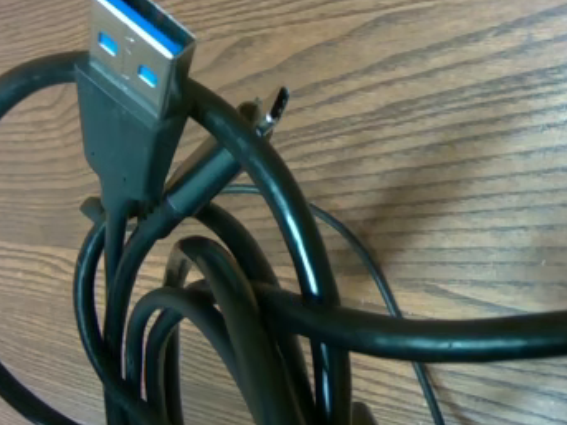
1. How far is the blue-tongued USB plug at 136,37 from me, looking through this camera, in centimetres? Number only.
10
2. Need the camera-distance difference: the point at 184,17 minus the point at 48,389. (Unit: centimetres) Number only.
-9
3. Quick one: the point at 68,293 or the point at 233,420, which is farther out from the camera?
point at 68,293
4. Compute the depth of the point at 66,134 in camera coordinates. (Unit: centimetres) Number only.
38
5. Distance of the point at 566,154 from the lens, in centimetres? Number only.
20
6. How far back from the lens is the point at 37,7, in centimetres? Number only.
39
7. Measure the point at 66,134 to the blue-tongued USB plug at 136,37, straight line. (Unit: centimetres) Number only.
30
